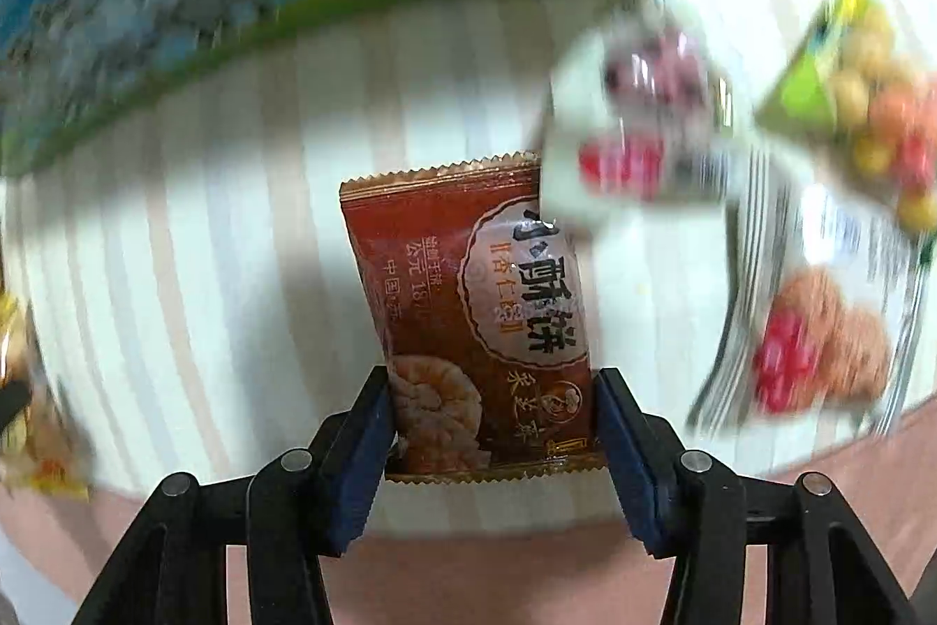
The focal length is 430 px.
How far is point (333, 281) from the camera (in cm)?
12.9
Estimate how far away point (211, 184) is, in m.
0.130
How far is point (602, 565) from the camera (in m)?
0.131
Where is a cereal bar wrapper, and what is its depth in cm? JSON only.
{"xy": [468, 278], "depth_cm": 10.1}
